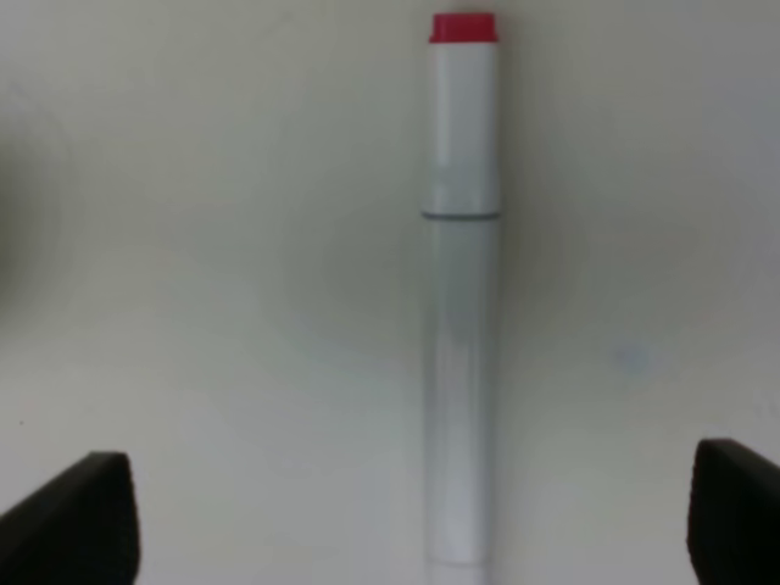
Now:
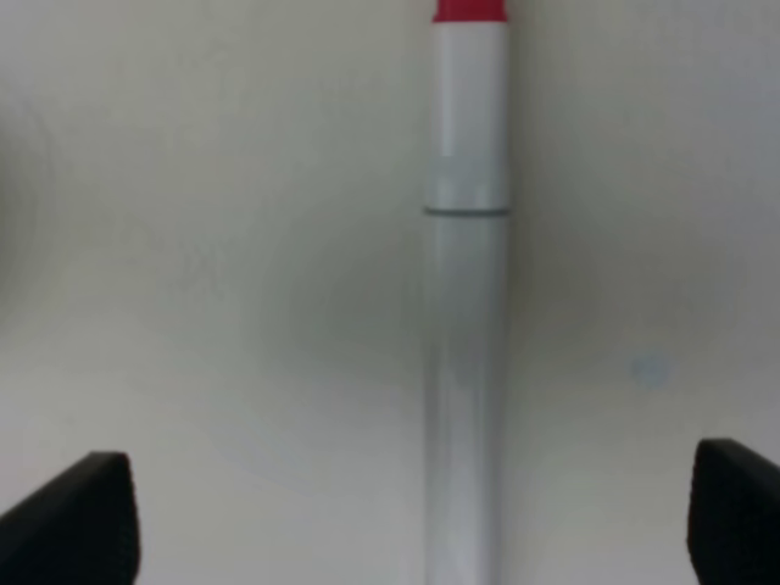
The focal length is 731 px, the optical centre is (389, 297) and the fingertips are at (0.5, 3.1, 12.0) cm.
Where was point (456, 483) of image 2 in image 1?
[453, 469]
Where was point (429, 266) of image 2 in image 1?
[425, 267]
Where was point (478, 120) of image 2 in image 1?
[471, 132]
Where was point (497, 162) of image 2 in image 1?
[489, 170]
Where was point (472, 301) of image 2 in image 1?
[466, 299]
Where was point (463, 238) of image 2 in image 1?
[458, 240]
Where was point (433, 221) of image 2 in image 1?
[430, 224]
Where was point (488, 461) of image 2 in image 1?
[482, 448]
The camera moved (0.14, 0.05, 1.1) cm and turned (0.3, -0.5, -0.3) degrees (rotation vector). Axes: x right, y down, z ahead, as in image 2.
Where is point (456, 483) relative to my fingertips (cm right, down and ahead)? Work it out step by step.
In image 1: (453, 469)
Lens distortion: small
Corrected for the turn = (453, 469) rotated by (-0.3, 0.5, 0.3) degrees = (459, 474)
Disparity in y = 474 - 483 = -9 px, too small to triangulate
Depth ≈ 15.4 cm
Right of the camera = (x - centre x) * depth / focal length = (456 - 389) * 15.4 / 731 = 1.4 cm
Down from the camera = (y - centre y) * depth / focal length = (483 - 297) * 15.4 / 731 = 3.9 cm
Offset = (right, down, depth) - fingertips = (1.4, 3.9, 15.4) - (0.5, 3.1, 12.0) = (0.9, 0.8, 3.4) cm
Between the fingers? no
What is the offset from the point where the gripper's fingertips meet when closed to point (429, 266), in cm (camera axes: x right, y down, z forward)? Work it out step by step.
In image 1: (425, 267)
Lens distortion: small
Corrected for the turn = (425, 267) rotated by (-0.3, 0.5, 0.3) degrees = (432, 271)
Disparity in y = 271 - 266 = 5 px, too small to triangulate
Depth ≈ 14.3 cm
Right of the camera = (x - centre x) * depth / focal length = (429 - 389) * 14.3 / 731 = 0.8 cm
Down from the camera = (y - centre y) * depth / focal length = (266 - 297) * 14.3 / 731 = -0.6 cm
Offset = (right, down, depth) - fingertips = (0.8, -0.6, 14.3) - (0.5, 3.1, 12.0) = (0.3, -3.7, 2.3) cm
Between the fingers? no
